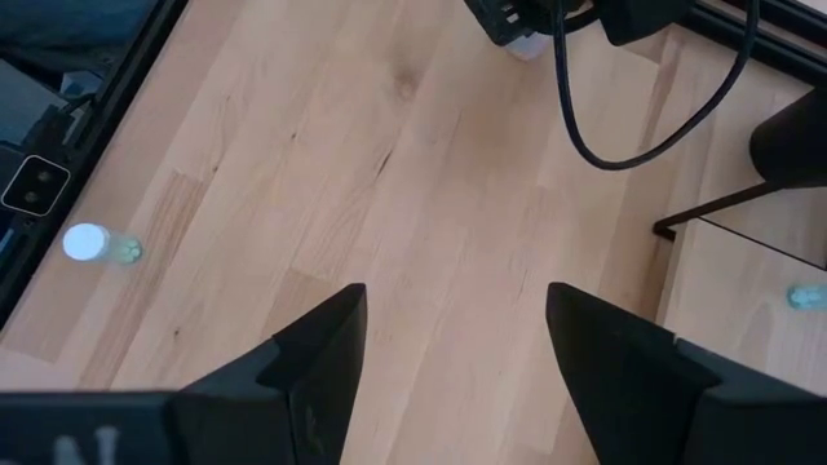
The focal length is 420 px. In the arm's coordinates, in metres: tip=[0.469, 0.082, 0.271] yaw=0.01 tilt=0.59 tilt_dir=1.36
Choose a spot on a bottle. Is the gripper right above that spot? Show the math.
Bottle: at (93, 244)
Where the gripper would land: (381, 315)
Error right in the image ≈ -0.213 m
Error up in the image ≈ 0.048 m
Image right, in the arm's axes = (cos(yaw), sin(yaw)) = (cos(0.01), sin(0.01)) = (1.000, 0.010)
Image up, in the arm's axes = (-sin(yaw), cos(yaw)) = (-0.010, 1.000)
Move = error right · image right + error up · image up = -0.213 · (1.000, 0.010) + 0.048 · (-0.010, 1.000) = (-0.213, 0.046) m
New position = tip + move = (0.469, 0.082) + (-0.213, 0.046) = (0.256, 0.128) m
Length of the move = √((-0.213)² + 0.046²) = 0.218 m
Lined up (within 0.02 m)? 0.218 ≥ 0.02, so no
